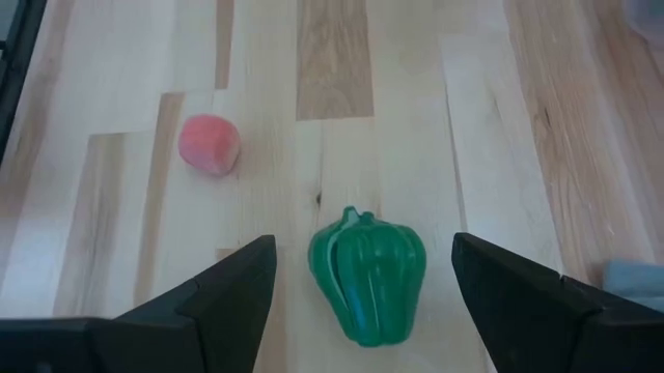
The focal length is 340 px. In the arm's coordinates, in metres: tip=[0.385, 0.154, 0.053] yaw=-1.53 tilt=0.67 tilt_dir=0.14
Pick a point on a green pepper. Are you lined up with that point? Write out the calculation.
Green pepper: at (369, 271)
Where the gripper would land if it went straight down: (364, 255)
Error right in the picture ~ 0.002 m
Error up in the picture ~ -0.006 m
Picture right, in the arm's axes = (cos(yaw), sin(yaw)) = (cos(-1.53), sin(-1.53)) = (0.041, -0.999)
Picture up, in the arm's axes = (-sin(yaw), cos(yaw)) = (0.999, 0.041)
Move = error right * picture right + error up * picture up = 0.002 * (0.041, -0.999) + (-0.006) * (0.999, 0.041) = (-0.006, -0.002) m
Target = tip + move = (0.385, 0.154) + (-0.006, -0.002) = (0.379, 0.152) m
Distance to move = sqrt((-0.006)**2 + (-0.002)**2) = 0.006 m
Lined up (within 0.02 m)? 0.006 < 0.02, so yes
